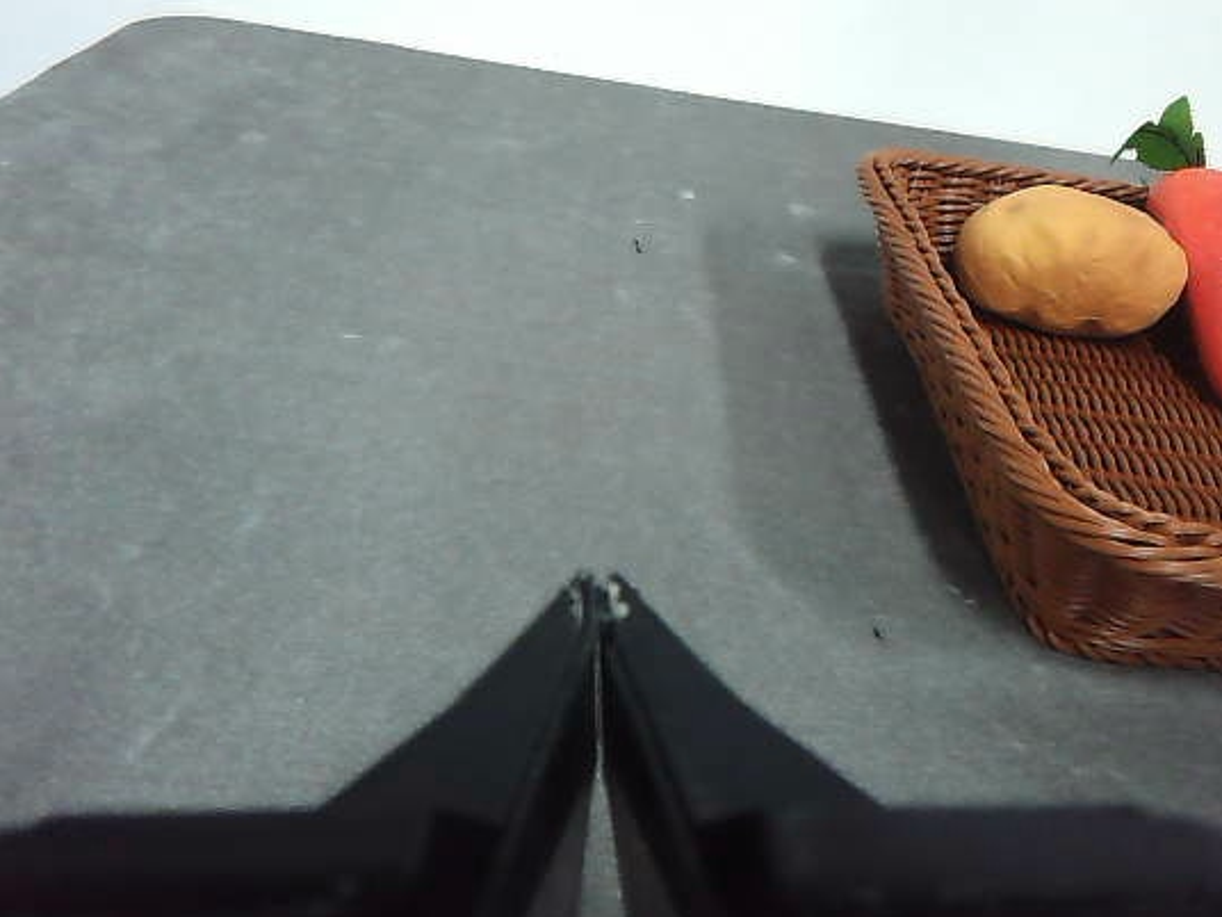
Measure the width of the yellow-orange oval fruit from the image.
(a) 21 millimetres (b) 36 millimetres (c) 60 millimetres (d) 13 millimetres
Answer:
(c)
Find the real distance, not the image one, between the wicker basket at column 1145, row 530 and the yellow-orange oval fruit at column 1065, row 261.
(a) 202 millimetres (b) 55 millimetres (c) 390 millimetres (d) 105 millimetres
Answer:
(a)
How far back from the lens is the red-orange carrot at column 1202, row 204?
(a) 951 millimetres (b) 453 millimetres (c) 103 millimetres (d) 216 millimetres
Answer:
(b)
